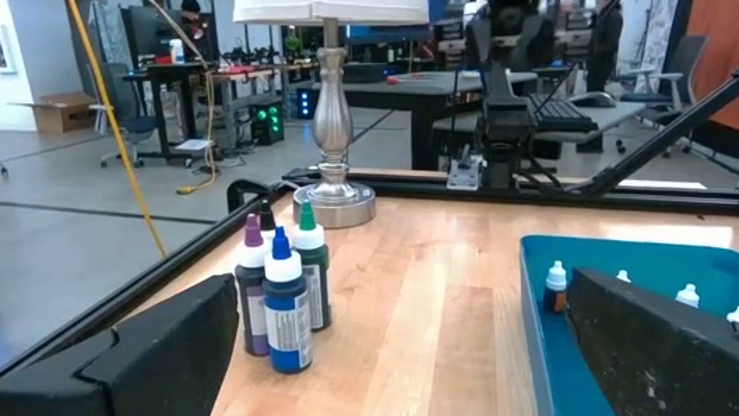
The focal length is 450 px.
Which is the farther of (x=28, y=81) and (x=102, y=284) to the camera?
(x=28, y=81)

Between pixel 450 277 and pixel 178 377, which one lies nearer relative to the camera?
pixel 178 377

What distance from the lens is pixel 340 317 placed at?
428 millimetres

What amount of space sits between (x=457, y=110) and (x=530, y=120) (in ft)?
1.303

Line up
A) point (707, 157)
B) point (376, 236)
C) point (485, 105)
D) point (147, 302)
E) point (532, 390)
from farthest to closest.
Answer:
point (707, 157) → point (485, 105) → point (376, 236) → point (147, 302) → point (532, 390)

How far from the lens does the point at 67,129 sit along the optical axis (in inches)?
198.60

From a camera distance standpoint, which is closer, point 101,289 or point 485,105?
point 485,105

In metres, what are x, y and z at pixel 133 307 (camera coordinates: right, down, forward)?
(-0.236, 0.100, 0.444)

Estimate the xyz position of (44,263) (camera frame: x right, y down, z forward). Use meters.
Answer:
(-1.672, 0.284, 2.257)

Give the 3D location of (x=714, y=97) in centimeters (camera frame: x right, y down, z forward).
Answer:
(47.1, -15.2, 62.4)

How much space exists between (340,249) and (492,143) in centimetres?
32.0

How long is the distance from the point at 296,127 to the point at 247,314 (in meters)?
4.925

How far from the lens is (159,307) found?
8.3cm

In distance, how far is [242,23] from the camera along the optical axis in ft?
1.696

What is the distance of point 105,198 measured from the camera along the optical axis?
3.177 meters

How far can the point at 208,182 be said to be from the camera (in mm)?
3434

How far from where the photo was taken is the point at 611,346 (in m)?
0.091

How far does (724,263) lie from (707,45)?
417.6 centimetres

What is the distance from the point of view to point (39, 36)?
485.5 cm

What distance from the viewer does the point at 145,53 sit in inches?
138.26

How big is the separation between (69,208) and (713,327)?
3.605 meters

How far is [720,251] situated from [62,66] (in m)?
6.357

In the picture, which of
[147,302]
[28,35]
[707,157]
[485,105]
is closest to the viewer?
[147,302]
